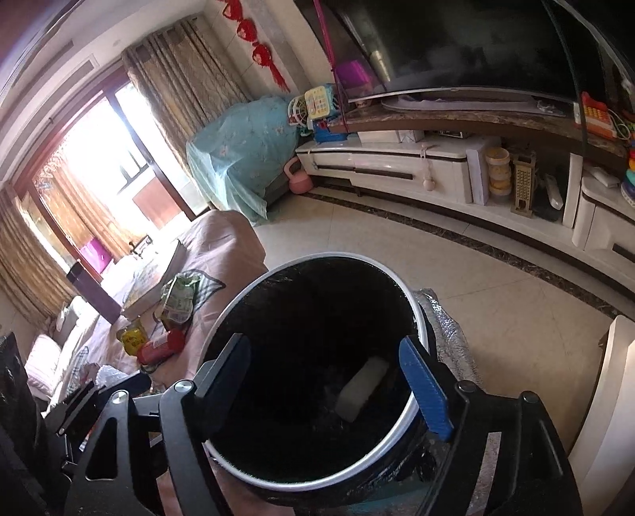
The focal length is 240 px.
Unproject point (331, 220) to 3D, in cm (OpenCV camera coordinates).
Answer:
(5.1, -27.4, 127.4)

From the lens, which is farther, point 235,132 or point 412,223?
point 235,132

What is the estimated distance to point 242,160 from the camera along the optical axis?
141.1 cm

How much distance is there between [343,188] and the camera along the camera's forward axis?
1.46 meters

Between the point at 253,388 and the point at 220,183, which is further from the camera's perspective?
the point at 220,183

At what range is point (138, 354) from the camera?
262mm

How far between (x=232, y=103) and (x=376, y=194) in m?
1.90

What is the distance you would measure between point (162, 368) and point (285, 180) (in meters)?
1.57

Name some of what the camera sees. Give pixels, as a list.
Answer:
- window (99,167)

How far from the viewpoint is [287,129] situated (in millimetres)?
1424

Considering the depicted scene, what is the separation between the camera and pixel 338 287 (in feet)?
0.77

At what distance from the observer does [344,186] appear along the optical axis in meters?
1.45

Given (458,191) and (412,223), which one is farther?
(412,223)

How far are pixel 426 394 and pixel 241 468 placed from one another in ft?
0.44

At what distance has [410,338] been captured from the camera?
0.342 ft

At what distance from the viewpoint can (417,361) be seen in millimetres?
91

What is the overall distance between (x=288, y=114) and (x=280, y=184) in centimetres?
51.0

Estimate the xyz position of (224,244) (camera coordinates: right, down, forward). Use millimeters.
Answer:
(-200, -58, 472)
